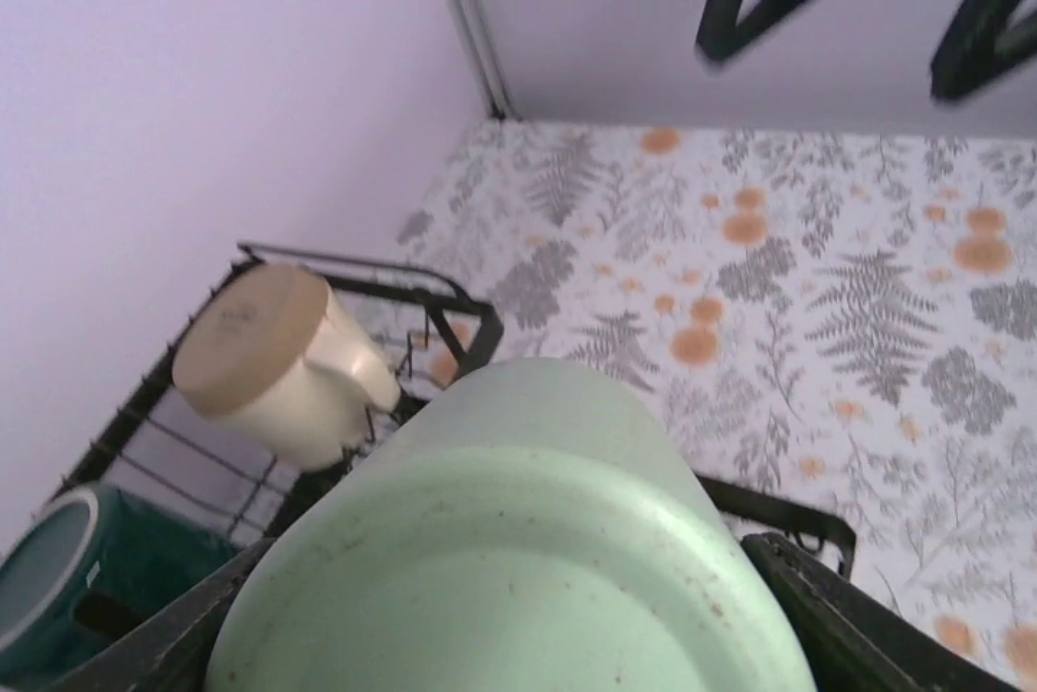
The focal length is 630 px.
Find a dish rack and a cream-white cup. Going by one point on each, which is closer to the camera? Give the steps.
Dish rack: at (411, 296), depth ≈ 35.6 cm
Cream-white cup: at (284, 375), depth ≈ 29.8 cm
Depths: 29.8 < 35.6
Closer to the camera: cream-white cup
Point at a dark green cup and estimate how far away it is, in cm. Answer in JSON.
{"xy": [110, 555], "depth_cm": 25.1}
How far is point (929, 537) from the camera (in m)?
0.422
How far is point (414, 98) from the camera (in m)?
0.746
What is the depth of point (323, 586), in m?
0.070
